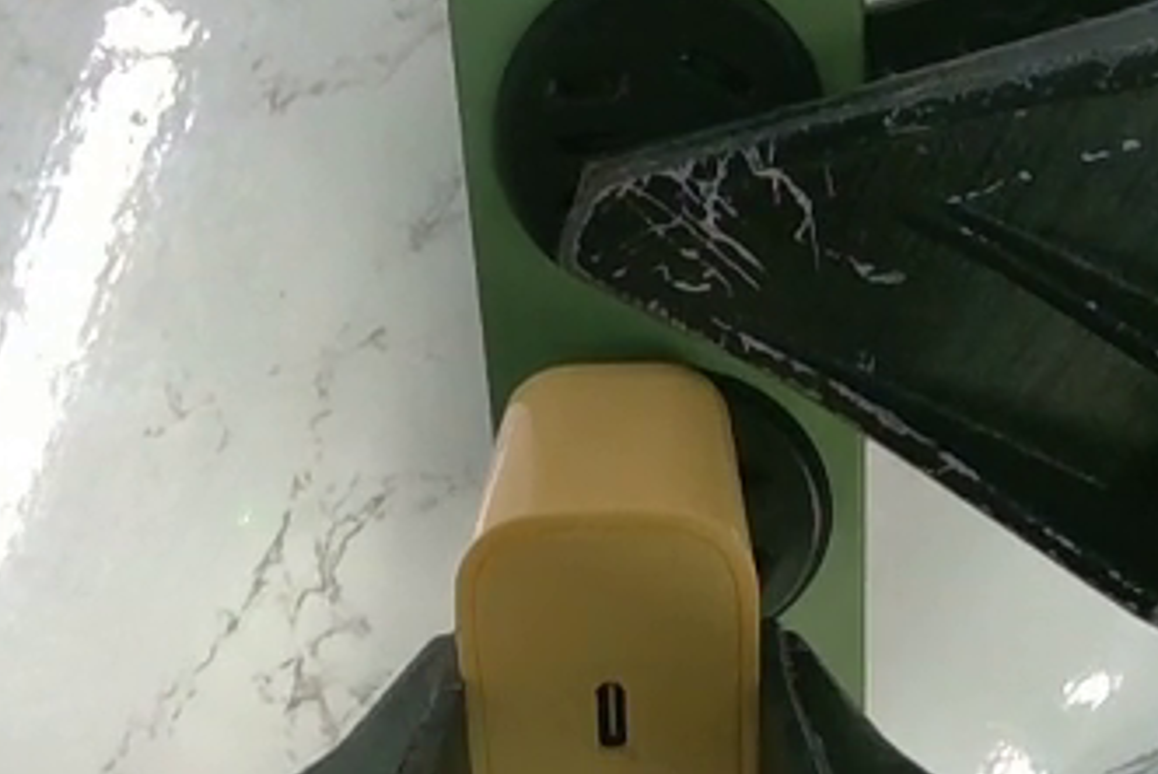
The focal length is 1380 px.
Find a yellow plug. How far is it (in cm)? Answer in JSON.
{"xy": [610, 670], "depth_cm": 12.7}
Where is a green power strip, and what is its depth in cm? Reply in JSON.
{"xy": [652, 8], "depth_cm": 14.4}
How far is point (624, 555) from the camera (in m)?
0.12
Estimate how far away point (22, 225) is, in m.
0.22
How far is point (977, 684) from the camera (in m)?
0.28
